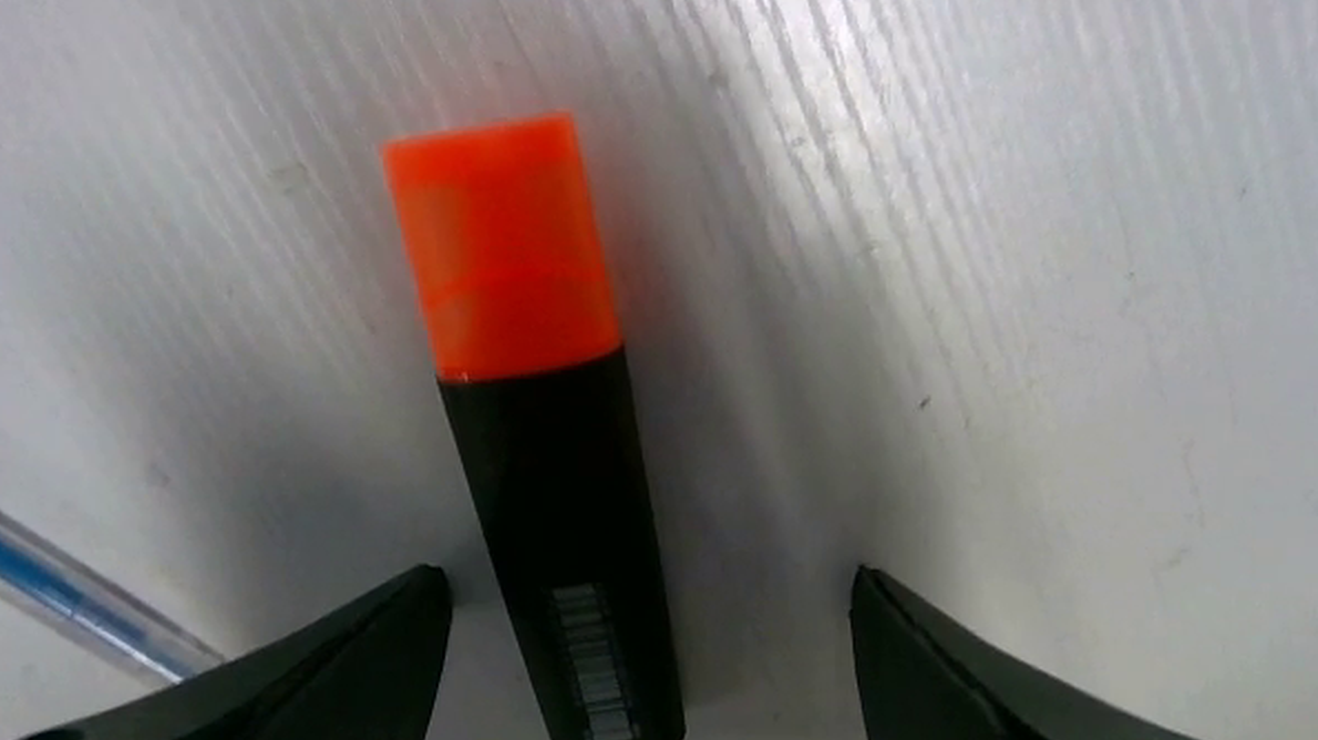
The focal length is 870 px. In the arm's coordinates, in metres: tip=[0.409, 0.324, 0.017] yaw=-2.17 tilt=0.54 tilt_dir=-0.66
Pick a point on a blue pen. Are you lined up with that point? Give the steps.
Blue pen: pixel (23, 566)
Spot straight below the gripper: (648, 585)
Gap right in the image: about -0.107 m
Gap up in the image: about 0.003 m
Image right, in the arm's axes = (cos(yaw), sin(yaw)) = (cos(-2.17), sin(-2.17)) = (-0.564, -0.826)
Image up, in the arm's axes = (-sin(yaw), cos(yaw)) = (0.826, -0.564)
Move = gap right * image right + gap up * image up = -0.107 * (-0.564, -0.826) + 0.003 * (0.826, -0.564) = (0.063, 0.087) m
Goal = tip + move = (0.409, 0.324) + (0.063, 0.087) = (0.472, 0.411) m
Distance to move = sqrt(0.063^2 + 0.087^2) = 0.107 m
Lined up (within 0.02 m)? 0.107 >= 0.02, so no
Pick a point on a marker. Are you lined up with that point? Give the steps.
Marker: pixel (490, 200)
Spot straight below the gripper: (648, 585)
Gap right in the image: about -0.020 m
Gap up in the image: about 0.064 m
Image right, in the arm's axes = (cos(yaw), sin(yaw)) = (cos(-2.17), sin(-2.17)) = (-0.564, -0.826)
Image up, in the arm's axes = (-sin(yaw), cos(yaw)) = (0.826, -0.564)
Move = gap right * image right + gap up * image up = -0.020 * (-0.564, -0.826) + 0.064 * (0.826, -0.564) = (0.064, -0.020) m
Goal = tip + move = (0.409, 0.324) + (0.064, -0.020) = (0.473, 0.304) m
Distance to move = sqrt(0.064^2 + (-0.020)^2) = 0.067 m
Lined up (within 0.02 m)? 0.067 >= 0.02, so no
